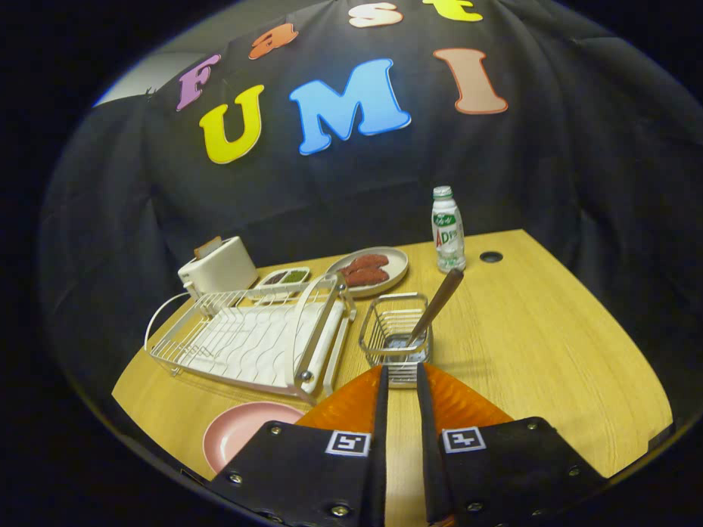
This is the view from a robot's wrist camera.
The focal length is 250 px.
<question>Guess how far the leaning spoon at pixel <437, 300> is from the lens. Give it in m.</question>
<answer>0.188 metres</answer>
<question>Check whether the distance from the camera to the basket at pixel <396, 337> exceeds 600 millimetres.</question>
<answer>no</answer>
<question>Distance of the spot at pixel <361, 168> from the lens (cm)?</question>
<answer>61.5 centimetres</answer>
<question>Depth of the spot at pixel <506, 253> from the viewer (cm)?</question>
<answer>46.5 centimetres</answer>
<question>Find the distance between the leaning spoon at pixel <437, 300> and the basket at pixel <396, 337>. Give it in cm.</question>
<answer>15.1 centimetres</answer>
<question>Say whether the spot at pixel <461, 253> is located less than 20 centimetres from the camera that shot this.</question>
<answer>no</answer>
